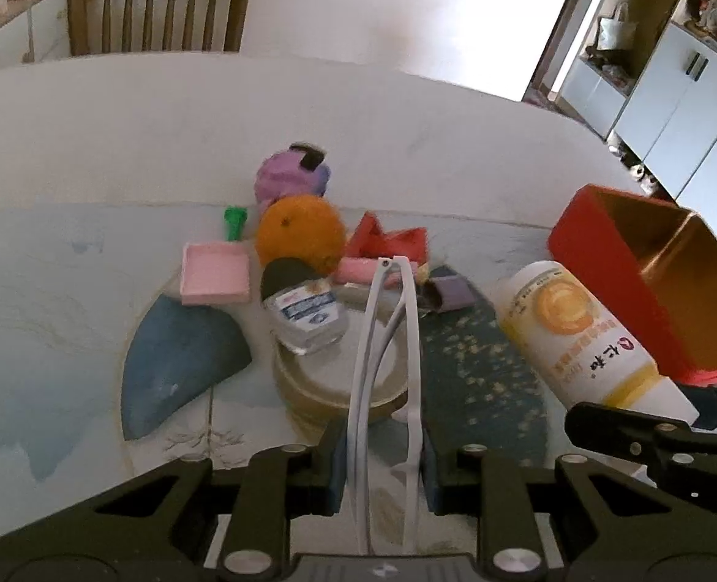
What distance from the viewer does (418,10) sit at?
40.24 inches

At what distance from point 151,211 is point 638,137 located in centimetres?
253.5

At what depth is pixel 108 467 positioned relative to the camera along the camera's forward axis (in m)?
0.182

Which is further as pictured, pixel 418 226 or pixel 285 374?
pixel 418 226

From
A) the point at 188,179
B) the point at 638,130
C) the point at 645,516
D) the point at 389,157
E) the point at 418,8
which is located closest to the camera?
the point at 645,516

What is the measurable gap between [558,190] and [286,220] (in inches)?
12.37

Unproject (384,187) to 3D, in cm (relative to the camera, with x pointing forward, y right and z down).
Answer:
(36.3, 2.0, -8.3)

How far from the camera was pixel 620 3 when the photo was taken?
212.8 cm

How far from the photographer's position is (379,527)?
0.638 feet

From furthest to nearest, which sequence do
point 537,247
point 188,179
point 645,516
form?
point 537,247
point 188,179
point 645,516

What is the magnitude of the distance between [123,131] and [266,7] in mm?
826

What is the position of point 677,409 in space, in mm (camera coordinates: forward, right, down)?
(147, 127, 46)

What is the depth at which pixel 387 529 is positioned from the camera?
7.67 inches

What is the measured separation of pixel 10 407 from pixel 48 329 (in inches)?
2.05

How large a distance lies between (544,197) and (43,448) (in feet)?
1.461

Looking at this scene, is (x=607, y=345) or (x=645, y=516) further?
(x=607, y=345)

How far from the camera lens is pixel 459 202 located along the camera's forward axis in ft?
1.228

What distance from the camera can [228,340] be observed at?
243 millimetres

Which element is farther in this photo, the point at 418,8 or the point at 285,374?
the point at 418,8

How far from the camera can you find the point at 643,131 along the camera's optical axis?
79.06 inches

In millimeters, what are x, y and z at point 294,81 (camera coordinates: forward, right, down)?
(463, -71, -230)

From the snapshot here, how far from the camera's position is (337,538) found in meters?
0.185

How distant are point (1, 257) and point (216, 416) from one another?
0.195m
